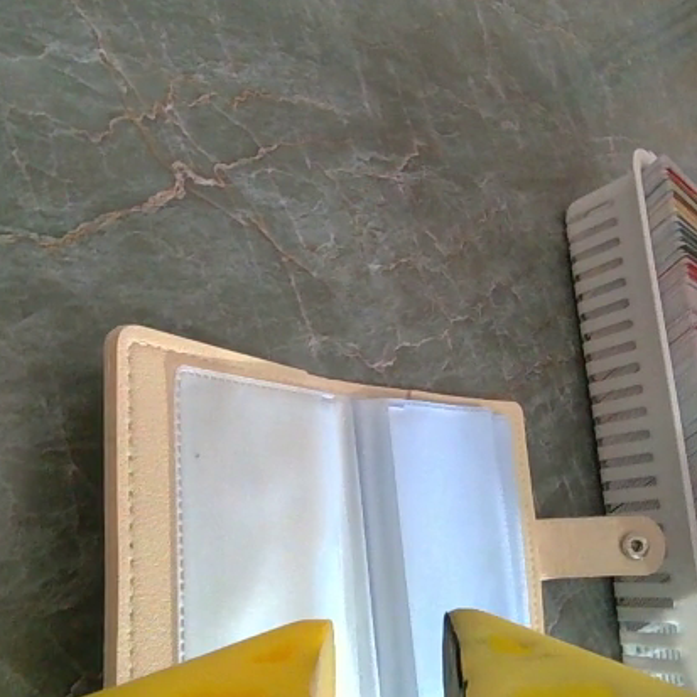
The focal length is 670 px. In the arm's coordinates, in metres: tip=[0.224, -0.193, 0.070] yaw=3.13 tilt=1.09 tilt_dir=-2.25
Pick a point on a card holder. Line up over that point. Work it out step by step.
Card holder: at (272, 502)
Where the gripper would land: (197, 641)
Error right in the image ≈ 0.017 m
Error up in the image ≈ 0.028 m
Image right, in the arm's axes = (cos(yaw), sin(yaw)) = (cos(3.13), sin(3.13)) = (-1.000, 0.012)
Image up, in the arm's axes = (-sin(yaw), cos(yaw)) = (-0.012, -1.000)
Move = error right × image right + error up × image up = 0.017 × (-1.000, 0.012) + 0.028 × (-0.012, -1.000) = (-0.017, -0.028) m
Target = tip + move = (0.224, -0.193) + (-0.017, -0.028) = (0.207, -0.221) m
Distance to move = √((-0.017)² + (-0.028)²) = 0.033 m
Lined up before moving (within 0.02 m)? 0.033 ≥ 0.02, so no
